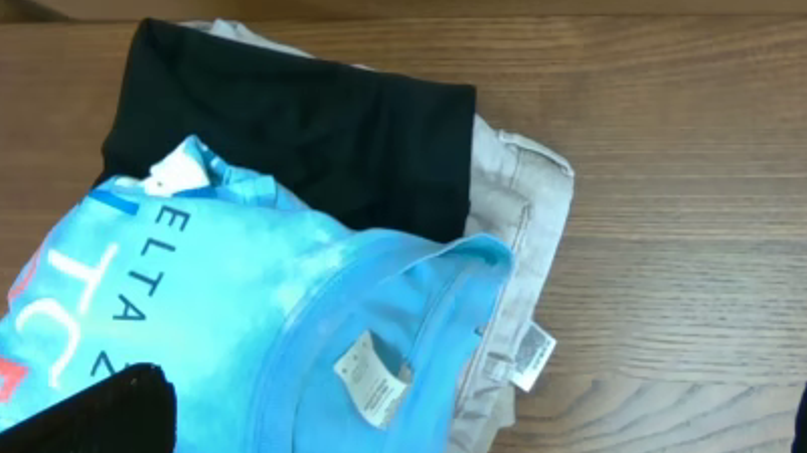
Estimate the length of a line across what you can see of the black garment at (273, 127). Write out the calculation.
Physical size: about 18.7 cm
Endpoints: (120, 98), (468, 165)
Apparent size = sqrt((468 - 120)^2 + (165 - 98)^2) = 354 px
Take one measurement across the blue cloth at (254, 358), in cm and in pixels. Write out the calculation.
Physical size: about 20.7 cm
Endpoints: (22, 272), (445, 429)
Apparent size = sqrt((445 - 22)^2 + (429 - 272)^2) = 451 px
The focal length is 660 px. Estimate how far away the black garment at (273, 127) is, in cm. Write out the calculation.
Depth = focal length * physical size / apparent size = 660 * 18.7 / 354 = 34.9 cm
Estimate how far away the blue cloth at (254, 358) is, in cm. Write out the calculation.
Depth = focal length * physical size / apparent size = 660 * 20.7 / 451 = 30.3 cm
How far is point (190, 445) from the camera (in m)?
0.28
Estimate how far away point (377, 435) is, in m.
0.29
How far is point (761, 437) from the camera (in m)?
0.39
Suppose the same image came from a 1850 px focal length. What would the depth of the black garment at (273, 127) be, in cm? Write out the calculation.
Depth = focal length * physical size / apparent size = 1850 * 18.7 / 354 = 97.7 cm
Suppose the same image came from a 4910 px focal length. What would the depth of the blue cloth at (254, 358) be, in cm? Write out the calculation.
Depth = focal length * physical size / apparent size = 4910 * 20.7 / 451 = 225.4 cm
